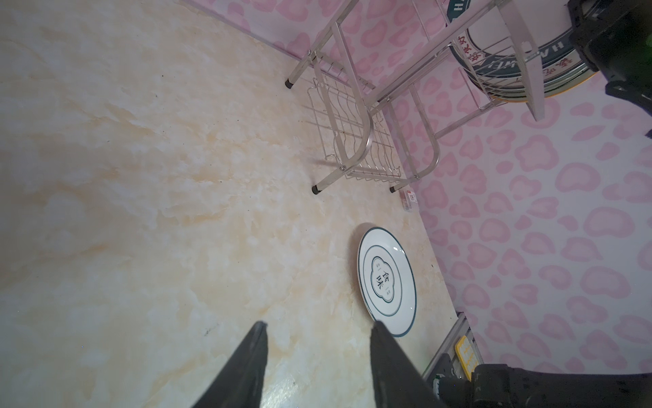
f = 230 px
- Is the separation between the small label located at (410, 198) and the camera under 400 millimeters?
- No
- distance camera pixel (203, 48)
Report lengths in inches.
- Around 14.6 inches
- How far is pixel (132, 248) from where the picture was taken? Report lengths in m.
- Around 0.228 meters
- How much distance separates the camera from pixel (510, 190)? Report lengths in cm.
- Around 63.2 centimeters
